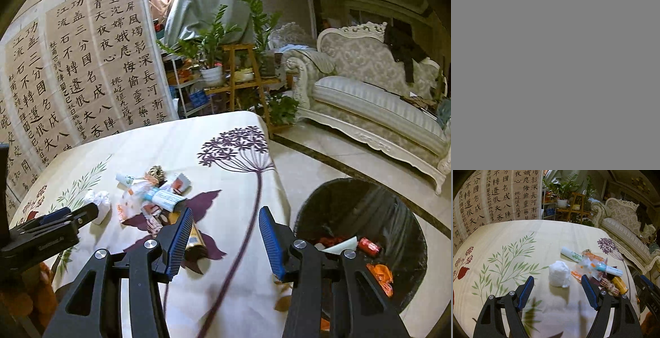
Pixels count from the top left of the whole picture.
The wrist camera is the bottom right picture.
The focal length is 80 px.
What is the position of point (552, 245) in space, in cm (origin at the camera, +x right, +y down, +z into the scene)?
(-1.5, -3.2, 21.9)

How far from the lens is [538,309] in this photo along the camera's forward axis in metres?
0.110

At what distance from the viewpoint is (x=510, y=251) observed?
188 millimetres

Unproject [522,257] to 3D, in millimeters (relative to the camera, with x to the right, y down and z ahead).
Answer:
(-86, 2, 179)

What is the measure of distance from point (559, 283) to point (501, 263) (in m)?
0.147

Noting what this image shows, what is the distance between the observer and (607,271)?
0.148 m

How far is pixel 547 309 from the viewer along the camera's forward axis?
11.2 cm

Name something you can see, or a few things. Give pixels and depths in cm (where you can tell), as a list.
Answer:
- floral tablecloth [507,237]: 23.0 cm
- gold can [620,284]: 12.9 cm
- calligraphy screen [495,196]
- blue-and-white tube [608,269]: 14.9 cm
- crumpled white tissue [559,275]: 12.4 cm

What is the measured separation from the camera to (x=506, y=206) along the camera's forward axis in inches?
21.59

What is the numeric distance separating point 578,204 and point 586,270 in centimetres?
115.9

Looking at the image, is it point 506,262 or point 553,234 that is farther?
point 553,234

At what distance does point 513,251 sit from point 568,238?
0.551ft

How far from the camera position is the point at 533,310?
107mm

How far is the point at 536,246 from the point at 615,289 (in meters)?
0.225

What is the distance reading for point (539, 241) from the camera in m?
0.226

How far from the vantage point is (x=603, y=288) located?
144 mm

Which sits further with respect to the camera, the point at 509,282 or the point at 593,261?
the point at 593,261
